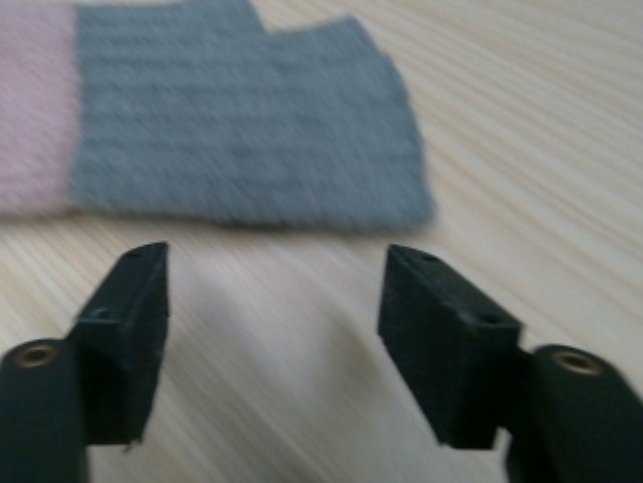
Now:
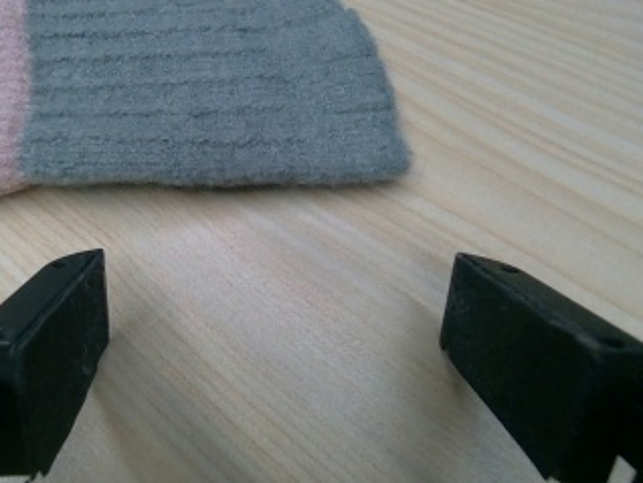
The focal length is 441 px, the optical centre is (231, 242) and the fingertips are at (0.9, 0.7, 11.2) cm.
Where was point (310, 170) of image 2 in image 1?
[341, 215]
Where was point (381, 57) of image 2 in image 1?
[411, 105]
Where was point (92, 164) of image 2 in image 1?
[136, 195]
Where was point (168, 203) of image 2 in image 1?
[206, 237]
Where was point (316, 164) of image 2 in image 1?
[347, 210]
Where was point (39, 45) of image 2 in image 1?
[89, 70]
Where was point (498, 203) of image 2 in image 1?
[513, 258]
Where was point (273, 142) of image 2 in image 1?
[309, 185]
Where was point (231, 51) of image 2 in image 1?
[271, 88]
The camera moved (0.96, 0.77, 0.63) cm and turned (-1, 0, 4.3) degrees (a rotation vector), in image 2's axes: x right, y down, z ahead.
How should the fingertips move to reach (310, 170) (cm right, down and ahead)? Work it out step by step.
In image 1: (341, 215)
Lens distortion: small
With the camera's turn undone = (341, 215) rotated by (1, 0, -4.3) degrees = (339, 199)
Parallax in x = 339 - 310 = 29 px
Pixels from centre = 339 - 231 = 108 px
Depth = (focal length * move right - pixels from centre * move ahead) / parallax = (441 * 0.96 - 108 * 0.63) / 29 = (423.36 - 68.04) / 29 = 355.32 / 29 = 12.3 cm
Right of the camera = (x - centre x) * depth / focal length = (310 - 231) * 12.3 / 441 = 2.2 cm
Down from the camera = (y - centre y) * depth / focal length = (170 - 242) * 12.3 / 441 = -2.0 cm
Offset = (right, down, depth) - fingertips = (2.2, -2.0, 12.3) - (0.9, 0.7, 11.2) = (1.3, -2.7, 1.1) cm
Between the fingers? no
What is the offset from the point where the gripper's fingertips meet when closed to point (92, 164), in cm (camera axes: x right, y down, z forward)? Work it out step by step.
In image 1: (136, 195)
Lens distortion: small
With the camera's turn undone = (136, 195) rotated by (1, 0, -4.3) degrees = (132, 194)
Parallax in x = 132 - 92 = 40 px
Pixels from centre = 132 - 231 = -99 px
Depth = (focal length * move right - pixels from centre * move ahead) / parallax = (441 * 0.96 - (-99) * 0.63) / 40 = (423.36 - (-62.37)) / 40 = 485.73 / 40 = 12.1 cm
Right of the camera = (x - centre x) * depth / focal length = (92 - 231) * 12.1 / 441 = -3.8 cm
Down from the camera = (y - centre y) * depth / focal length = (164 - 242) * 12.1 / 441 = -2.1 cm
Offset = (right, down, depth) - fingertips = (-3.8, -2.1, 12.1) - (0.9, 0.7, 11.2) = (-4.7, -2.8, 0.9) cm
Between the fingers? no
